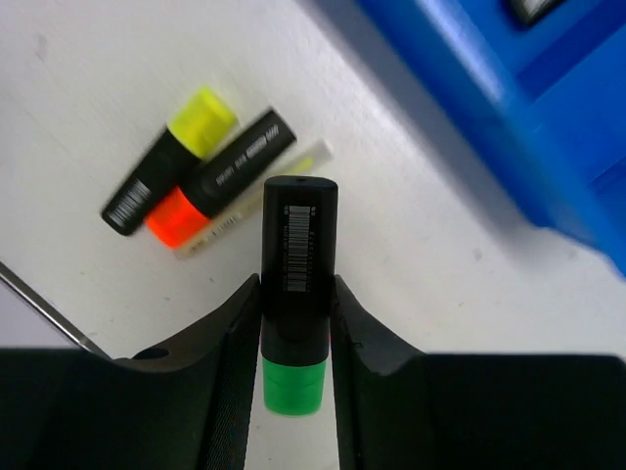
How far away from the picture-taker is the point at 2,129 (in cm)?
23.3

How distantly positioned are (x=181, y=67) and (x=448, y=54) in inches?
5.91

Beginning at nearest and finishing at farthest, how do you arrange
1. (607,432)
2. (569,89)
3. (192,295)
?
(607,432), (569,89), (192,295)

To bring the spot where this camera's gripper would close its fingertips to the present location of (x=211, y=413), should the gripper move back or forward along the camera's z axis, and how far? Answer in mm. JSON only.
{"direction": "back", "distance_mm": 83}

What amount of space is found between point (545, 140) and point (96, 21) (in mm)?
239

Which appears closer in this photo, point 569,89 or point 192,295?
point 569,89

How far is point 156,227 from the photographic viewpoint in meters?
0.234

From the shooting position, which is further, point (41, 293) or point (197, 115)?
point (41, 293)

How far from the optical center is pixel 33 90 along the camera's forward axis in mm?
226

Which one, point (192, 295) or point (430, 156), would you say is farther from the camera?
point (192, 295)

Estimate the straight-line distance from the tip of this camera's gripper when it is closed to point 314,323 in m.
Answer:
0.017

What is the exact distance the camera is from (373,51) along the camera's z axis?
0.216 meters

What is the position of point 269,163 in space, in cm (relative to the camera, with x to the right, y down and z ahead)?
(-2.6, -4.6, 22.8)

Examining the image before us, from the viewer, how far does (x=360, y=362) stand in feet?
0.229

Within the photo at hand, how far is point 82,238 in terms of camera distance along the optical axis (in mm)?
252

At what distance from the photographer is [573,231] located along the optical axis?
18.9 cm

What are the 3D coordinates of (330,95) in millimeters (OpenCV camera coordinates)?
(10, -85, 224)

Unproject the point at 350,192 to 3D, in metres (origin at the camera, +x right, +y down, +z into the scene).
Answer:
(0.023, -0.030, 0.240)

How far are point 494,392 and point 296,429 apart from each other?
29.5 cm

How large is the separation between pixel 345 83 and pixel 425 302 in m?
0.150

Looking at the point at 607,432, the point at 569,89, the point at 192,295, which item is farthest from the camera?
the point at 192,295

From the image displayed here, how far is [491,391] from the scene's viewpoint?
3.2 cm

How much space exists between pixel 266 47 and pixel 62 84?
0.407ft

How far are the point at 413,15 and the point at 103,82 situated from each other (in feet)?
0.584

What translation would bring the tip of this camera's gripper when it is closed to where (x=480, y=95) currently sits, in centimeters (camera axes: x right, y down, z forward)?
(7.3, -7.4, 0.1)

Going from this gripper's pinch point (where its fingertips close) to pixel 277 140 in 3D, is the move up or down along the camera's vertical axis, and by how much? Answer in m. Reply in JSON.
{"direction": "up", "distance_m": 0.074}

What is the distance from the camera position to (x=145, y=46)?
21.8 cm
